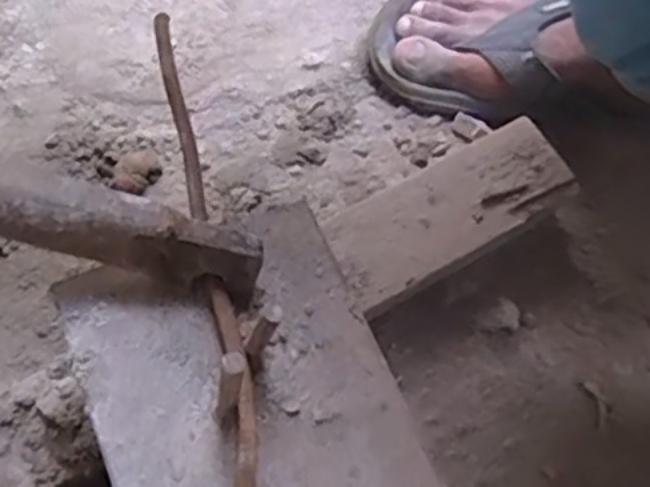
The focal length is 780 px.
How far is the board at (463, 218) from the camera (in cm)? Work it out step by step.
Edges: (342, 274), (556, 150)
Physical span: about 15.6 cm
Span in pixels = sqrt((556 - 342)^2 + (274 - 150)^2) = 247 px
Distance from the camera = focal length * physical span / span in pixels = 780 * 15.6 / 247 = 49.3 cm
